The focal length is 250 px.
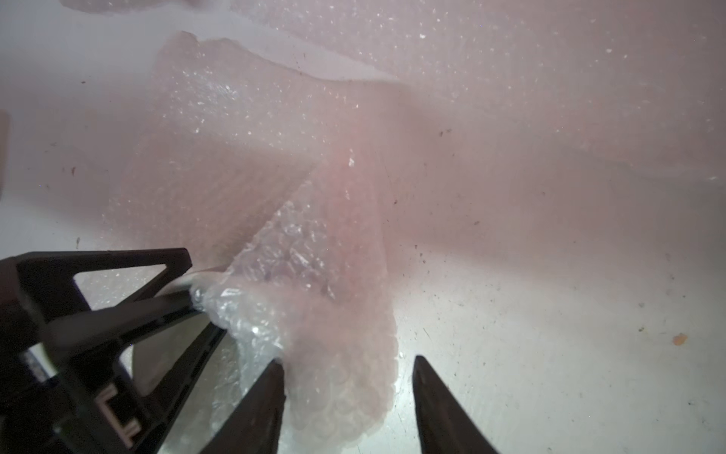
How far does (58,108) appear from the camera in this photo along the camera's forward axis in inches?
9.44

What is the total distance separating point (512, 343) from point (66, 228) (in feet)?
1.27

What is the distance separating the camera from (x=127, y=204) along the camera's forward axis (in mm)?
225

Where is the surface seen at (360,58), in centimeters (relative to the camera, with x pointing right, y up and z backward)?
(0.6, 11.8, -19.0)

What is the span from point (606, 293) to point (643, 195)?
0.203ft

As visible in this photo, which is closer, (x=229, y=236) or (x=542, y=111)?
(x=542, y=111)

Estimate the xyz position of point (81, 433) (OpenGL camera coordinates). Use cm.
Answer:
(-10.0, -7.1, -9.3)

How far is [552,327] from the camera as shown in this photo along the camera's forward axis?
6.59 inches

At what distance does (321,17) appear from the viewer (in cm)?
19.5

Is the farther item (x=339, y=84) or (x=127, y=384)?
(x=339, y=84)

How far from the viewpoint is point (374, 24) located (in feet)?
0.62

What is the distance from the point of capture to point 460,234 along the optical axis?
0.18 metres

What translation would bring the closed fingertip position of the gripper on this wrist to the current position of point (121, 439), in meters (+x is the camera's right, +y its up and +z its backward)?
(-0.094, -0.030, -0.008)

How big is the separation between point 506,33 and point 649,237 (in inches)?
6.05

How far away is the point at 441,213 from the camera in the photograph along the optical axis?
0.18m

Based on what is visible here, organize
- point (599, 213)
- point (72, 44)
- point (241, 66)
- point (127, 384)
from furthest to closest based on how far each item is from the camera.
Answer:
point (72, 44)
point (241, 66)
point (599, 213)
point (127, 384)

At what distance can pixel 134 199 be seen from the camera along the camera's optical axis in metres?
0.22

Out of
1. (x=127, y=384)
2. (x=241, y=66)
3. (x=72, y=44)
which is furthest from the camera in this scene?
(x=72, y=44)

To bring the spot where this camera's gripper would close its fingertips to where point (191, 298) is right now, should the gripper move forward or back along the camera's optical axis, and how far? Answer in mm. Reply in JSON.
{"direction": "forward", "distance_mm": 37}

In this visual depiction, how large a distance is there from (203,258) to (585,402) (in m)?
0.29

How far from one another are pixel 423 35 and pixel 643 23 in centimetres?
13.5

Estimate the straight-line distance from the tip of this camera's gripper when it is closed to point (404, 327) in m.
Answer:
0.10

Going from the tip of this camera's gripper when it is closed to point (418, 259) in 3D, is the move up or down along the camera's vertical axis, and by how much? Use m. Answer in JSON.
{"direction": "up", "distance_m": 0.029}

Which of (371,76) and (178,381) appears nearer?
(178,381)

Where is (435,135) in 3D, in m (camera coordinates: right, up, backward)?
(0.059, 0.060, -0.181)

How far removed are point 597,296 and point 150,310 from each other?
254 millimetres

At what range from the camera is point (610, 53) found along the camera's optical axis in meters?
0.16
